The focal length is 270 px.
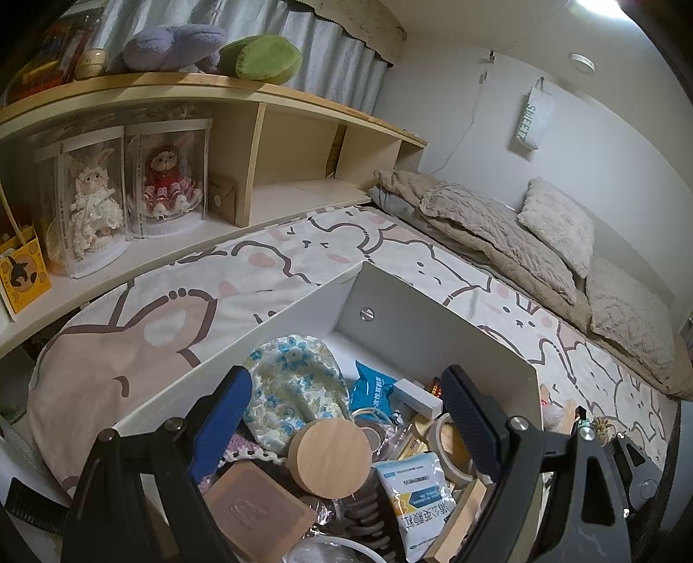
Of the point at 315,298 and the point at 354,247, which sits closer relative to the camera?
the point at 315,298

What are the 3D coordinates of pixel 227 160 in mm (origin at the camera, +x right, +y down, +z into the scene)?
(-221, -260, 423)

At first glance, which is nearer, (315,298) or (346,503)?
(346,503)

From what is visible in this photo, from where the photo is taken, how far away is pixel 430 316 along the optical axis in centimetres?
30.4

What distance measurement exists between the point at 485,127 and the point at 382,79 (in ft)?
1.905

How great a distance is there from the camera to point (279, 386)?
193 mm

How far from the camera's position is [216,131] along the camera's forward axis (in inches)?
15.63

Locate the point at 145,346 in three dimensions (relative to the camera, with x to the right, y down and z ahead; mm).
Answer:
(-227, 56, 239)

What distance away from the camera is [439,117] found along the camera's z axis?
40.34 inches

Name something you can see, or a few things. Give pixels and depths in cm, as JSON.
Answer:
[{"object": "round wooden lid", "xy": [331, 459], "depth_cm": 17.2}, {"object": "floral pouch", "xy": [299, 390], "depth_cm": 20.1}, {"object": "white open box", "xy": [433, 328], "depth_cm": 30.8}, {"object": "beige blanket", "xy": [490, 221], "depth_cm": 77.8}, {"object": "cartoon-print sheet", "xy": [269, 269], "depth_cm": 43.0}, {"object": "wooden shelf", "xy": [260, 191], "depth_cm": 70.2}]

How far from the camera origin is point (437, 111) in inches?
39.83

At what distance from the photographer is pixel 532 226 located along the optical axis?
0.789 m

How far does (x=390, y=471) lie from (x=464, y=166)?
1304 millimetres

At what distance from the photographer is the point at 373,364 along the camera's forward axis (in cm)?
35.0

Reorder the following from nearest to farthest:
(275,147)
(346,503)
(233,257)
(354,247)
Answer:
(346,503) < (233,257) < (354,247) < (275,147)

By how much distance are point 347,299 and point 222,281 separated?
0.186m

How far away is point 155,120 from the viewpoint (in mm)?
279

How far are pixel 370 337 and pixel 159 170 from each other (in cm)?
48.9
